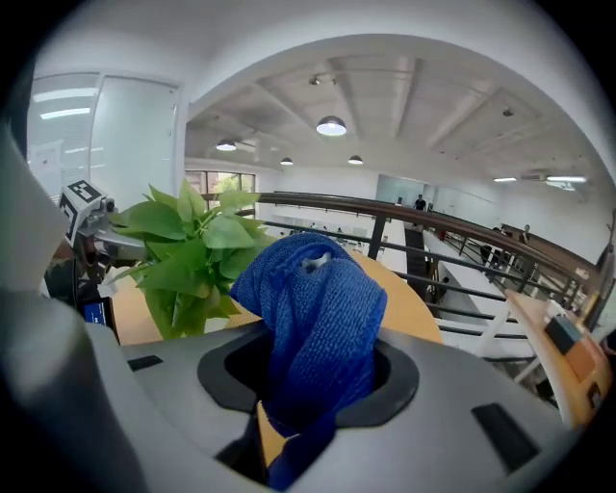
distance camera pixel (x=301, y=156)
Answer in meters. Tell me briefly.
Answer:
It's 5.90 meters away.
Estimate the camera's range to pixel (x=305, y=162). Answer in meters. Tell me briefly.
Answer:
Somewhere near 5.99 meters.
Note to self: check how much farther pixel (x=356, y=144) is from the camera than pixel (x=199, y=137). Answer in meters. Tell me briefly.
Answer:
Depth difference is 2.11 meters.
